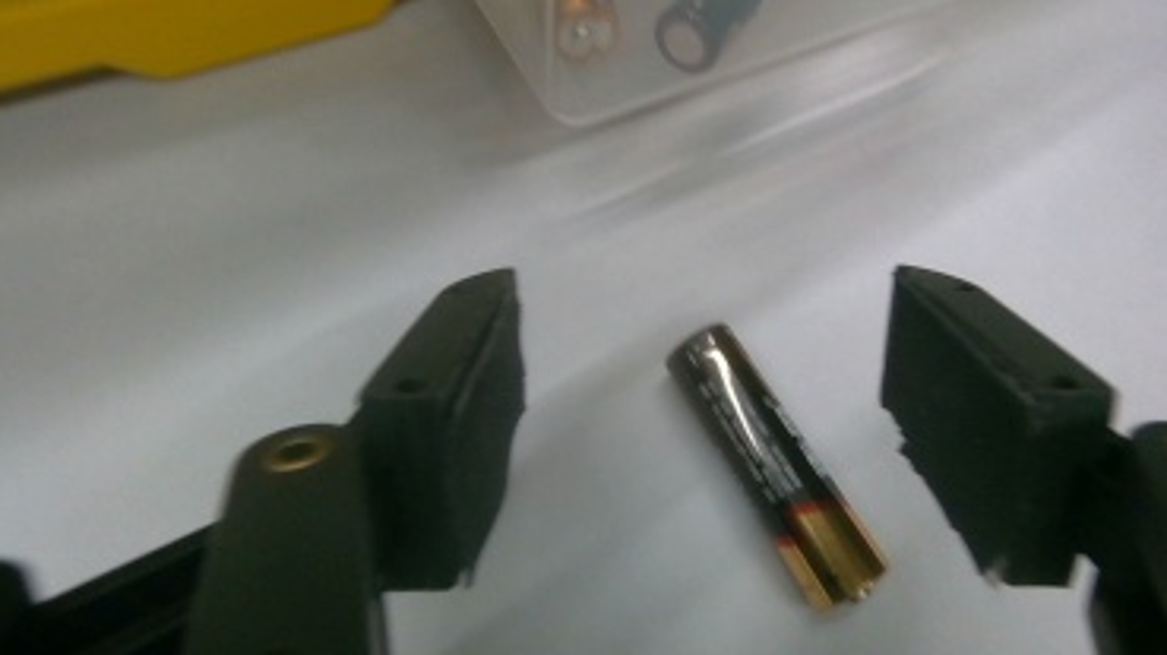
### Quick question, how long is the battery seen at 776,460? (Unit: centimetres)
5.0 cm.

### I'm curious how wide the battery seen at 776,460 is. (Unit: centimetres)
About 1.2 cm.

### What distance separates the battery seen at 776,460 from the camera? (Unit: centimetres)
That's 11.5 cm.

